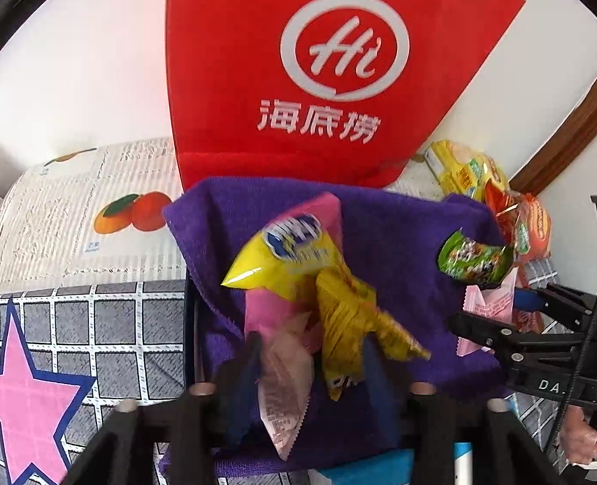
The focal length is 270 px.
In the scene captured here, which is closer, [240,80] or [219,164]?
[240,80]

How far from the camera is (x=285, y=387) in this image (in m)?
0.119

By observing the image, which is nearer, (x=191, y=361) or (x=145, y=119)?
(x=191, y=361)

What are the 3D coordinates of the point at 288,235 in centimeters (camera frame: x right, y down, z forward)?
(-0.6, -0.4, 15.6)

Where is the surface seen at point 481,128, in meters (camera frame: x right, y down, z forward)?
(0.309, -0.209, 0.353)

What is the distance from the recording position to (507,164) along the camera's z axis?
44.3cm

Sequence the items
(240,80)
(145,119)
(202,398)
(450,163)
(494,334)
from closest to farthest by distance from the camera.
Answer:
(202,398)
(494,334)
(240,80)
(145,119)
(450,163)

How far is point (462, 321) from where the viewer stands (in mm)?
149

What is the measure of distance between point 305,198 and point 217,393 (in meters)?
0.176

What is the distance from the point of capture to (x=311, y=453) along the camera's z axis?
0.116m

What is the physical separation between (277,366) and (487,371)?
21.7cm

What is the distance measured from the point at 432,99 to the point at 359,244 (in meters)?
0.145

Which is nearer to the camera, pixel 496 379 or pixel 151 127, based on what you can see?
pixel 496 379

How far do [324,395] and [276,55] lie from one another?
0.225m

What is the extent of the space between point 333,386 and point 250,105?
0.200 meters

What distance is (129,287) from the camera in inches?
6.86

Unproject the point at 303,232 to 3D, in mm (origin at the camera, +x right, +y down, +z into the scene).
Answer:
(3, -6, 155)

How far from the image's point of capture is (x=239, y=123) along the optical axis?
18.4 centimetres

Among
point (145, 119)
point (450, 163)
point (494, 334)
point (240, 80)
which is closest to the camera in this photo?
point (494, 334)

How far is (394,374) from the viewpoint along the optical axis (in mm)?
77

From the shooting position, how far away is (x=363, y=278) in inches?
8.60

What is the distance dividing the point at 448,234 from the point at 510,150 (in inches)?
14.18

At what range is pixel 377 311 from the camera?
130 millimetres
